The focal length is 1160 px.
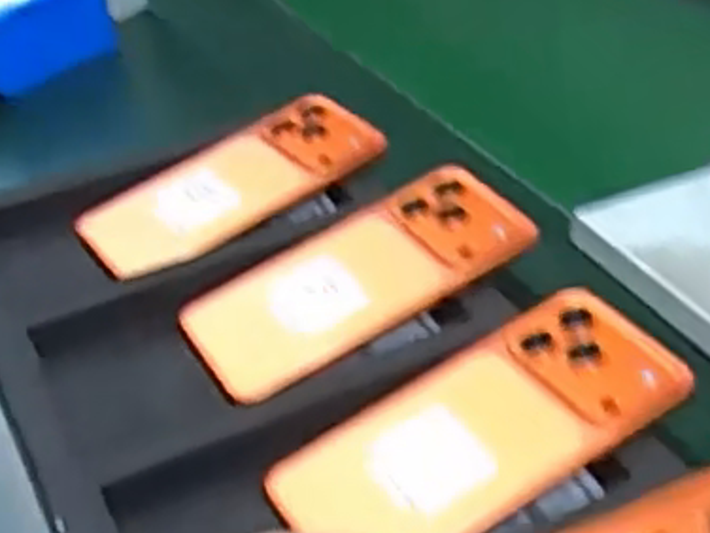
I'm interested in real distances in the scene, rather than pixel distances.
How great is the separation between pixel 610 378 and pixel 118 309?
238 millimetres

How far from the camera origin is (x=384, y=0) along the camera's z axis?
1.63m

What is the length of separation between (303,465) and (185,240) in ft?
0.57

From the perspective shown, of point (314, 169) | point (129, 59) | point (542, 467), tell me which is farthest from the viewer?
point (129, 59)

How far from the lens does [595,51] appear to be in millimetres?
1417

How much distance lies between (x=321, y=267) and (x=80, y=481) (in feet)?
0.53

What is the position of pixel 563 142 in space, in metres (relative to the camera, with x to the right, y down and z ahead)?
(0.276, -0.164, 1.536)

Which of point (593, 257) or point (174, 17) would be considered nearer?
point (593, 257)

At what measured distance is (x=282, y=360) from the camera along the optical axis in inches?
20.46

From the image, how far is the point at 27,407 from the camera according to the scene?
0.50 meters

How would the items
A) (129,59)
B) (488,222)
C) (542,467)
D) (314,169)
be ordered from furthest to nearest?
(129,59) > (314,169) > (488,222) > (542,467)

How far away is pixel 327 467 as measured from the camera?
0.46m

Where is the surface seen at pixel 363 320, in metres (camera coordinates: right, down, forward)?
(0.004, 0.024, 0.523)

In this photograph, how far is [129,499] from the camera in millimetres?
452

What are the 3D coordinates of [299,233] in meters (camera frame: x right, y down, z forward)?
(-0.028, -0.017, 0.591)

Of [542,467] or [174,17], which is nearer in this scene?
[542,467]

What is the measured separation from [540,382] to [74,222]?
0.28m

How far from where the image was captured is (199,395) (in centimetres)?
51.4

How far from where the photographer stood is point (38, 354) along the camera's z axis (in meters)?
0.54

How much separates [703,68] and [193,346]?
94.1 cm

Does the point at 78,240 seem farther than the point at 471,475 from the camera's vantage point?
Yes

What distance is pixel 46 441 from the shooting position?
0.48 meters

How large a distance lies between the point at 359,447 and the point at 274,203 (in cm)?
18.3
